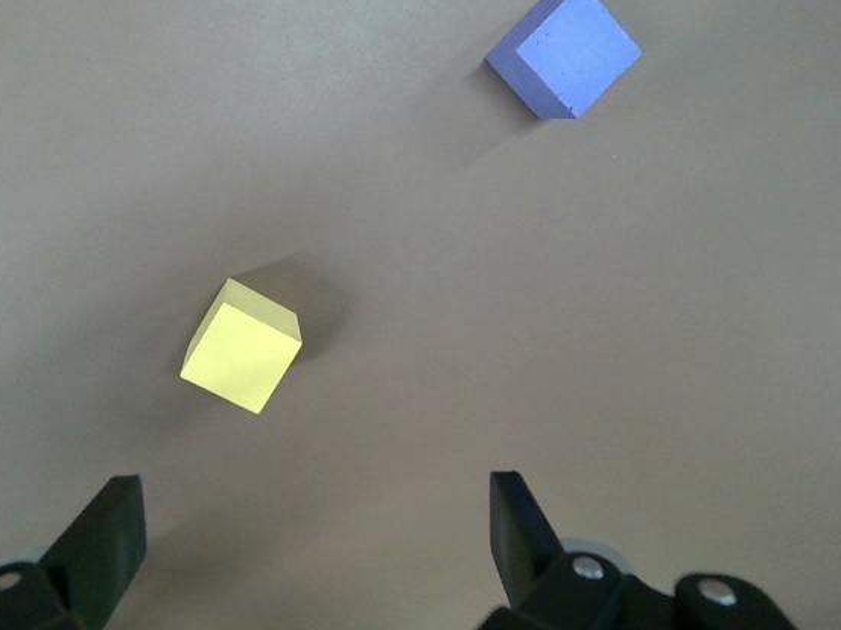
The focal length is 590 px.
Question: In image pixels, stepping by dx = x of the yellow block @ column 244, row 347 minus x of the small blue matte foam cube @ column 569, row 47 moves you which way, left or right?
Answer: left

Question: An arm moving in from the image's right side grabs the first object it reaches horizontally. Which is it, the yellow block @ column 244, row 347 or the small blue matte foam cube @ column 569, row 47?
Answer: the small blue matte foam cube

